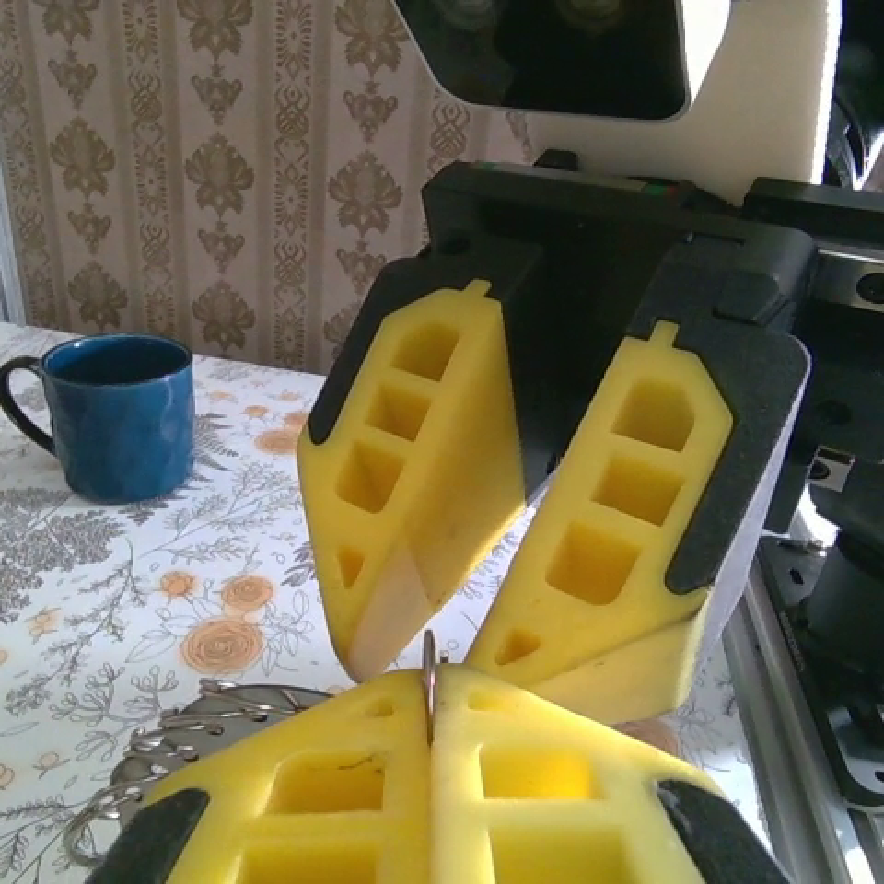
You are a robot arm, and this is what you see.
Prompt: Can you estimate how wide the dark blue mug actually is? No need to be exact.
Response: 12 cm

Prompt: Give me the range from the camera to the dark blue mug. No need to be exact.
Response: 41 cm

